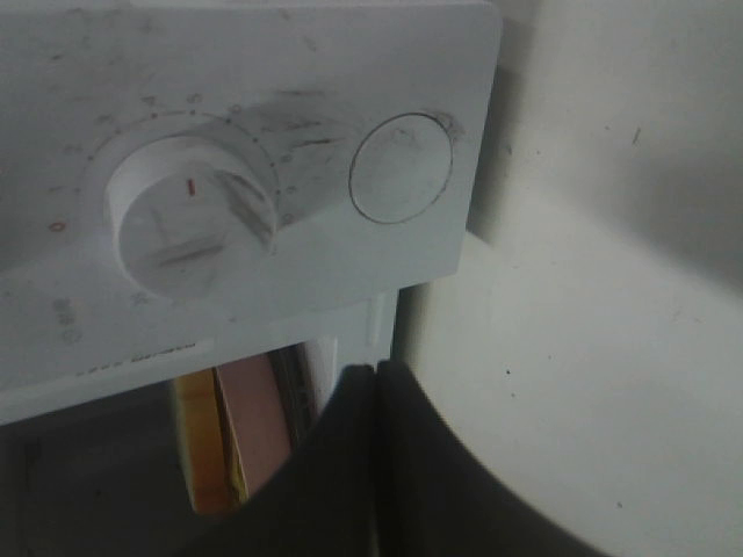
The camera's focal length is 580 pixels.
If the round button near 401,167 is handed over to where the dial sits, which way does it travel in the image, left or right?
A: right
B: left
B: left
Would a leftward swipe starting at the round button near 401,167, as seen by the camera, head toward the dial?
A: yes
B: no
A: yes
